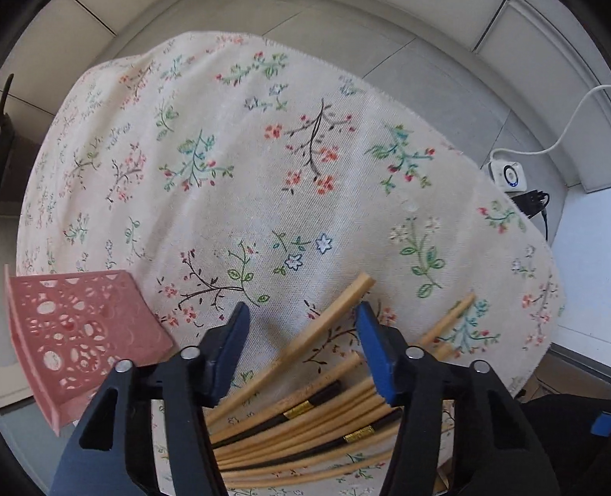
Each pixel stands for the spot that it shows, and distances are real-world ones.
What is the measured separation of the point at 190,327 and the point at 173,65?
0.726ft

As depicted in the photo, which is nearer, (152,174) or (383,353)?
(383,353)

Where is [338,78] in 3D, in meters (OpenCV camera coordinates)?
(0.022, -0.112, 0.127)

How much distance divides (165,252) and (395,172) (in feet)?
0.487

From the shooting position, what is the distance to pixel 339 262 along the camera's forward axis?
124 millimetres

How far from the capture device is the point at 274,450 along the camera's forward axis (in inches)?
4.85

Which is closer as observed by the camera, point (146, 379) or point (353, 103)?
point (146, 379)

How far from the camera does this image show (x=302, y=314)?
12.5 centimetres

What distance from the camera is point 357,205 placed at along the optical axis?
123mm

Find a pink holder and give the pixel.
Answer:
[73, 336]

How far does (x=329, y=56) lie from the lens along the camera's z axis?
0.395 metres

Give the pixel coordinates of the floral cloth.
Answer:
(236,159)

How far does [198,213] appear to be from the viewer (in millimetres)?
133

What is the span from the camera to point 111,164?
14.6cm

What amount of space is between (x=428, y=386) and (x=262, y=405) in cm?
11.1

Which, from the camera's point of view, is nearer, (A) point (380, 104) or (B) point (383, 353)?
(B) point (383, 353)

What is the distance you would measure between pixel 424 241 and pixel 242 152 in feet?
0.382

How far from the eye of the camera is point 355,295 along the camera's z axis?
0.383 ft

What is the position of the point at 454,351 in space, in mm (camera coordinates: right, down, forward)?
(91, 63, 115)
